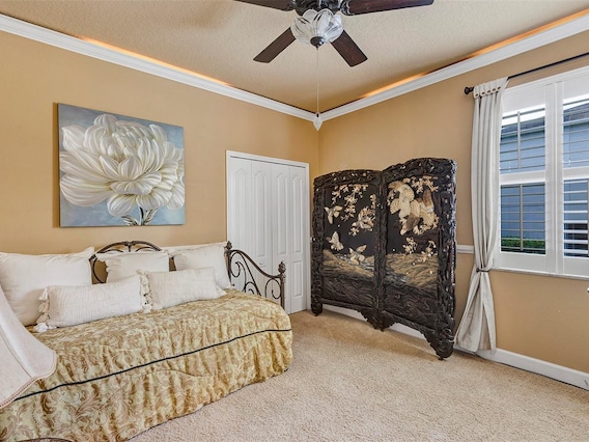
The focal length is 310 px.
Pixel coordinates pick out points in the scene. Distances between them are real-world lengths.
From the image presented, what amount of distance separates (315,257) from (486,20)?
289cm

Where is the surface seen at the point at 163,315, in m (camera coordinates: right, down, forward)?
(-0.97, 0.70, 2.27)

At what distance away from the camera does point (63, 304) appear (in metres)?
2.09

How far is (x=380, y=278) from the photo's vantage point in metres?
3.30

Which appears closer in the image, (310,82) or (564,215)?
(564,215)

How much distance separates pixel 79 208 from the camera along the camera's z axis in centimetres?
270

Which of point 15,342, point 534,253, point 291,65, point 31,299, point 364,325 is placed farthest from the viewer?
point 364,325

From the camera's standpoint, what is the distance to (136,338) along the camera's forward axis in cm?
197

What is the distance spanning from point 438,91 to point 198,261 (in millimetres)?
3043

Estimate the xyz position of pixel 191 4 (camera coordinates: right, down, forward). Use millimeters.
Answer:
(-751, -1578, 2245)

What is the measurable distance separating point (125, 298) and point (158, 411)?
819 mm

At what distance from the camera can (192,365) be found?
7.06 feet

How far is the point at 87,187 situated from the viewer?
2.73 m

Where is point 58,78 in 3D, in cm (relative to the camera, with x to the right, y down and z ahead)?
(-200, -121, 263)

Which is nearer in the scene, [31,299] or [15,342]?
[15,342]

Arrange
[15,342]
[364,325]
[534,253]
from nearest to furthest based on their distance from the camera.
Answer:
1. [15,342]
2. [534,253]
3. [364,325]

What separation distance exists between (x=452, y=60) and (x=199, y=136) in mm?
2757

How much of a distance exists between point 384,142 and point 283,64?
4.99 feet

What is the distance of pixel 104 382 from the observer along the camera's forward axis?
5.96 ft

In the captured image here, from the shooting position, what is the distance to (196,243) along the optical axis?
3.42 metres

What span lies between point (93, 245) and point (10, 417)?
1530mm

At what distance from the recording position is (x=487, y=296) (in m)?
2.76

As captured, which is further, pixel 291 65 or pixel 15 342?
pixel 291 65
